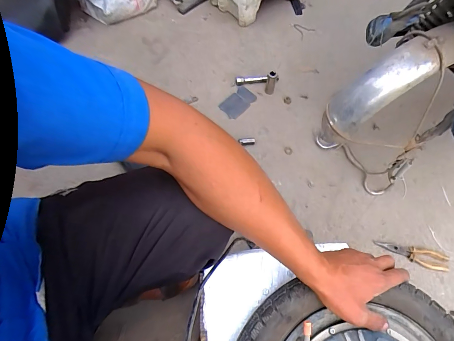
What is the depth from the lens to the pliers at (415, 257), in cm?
82.2
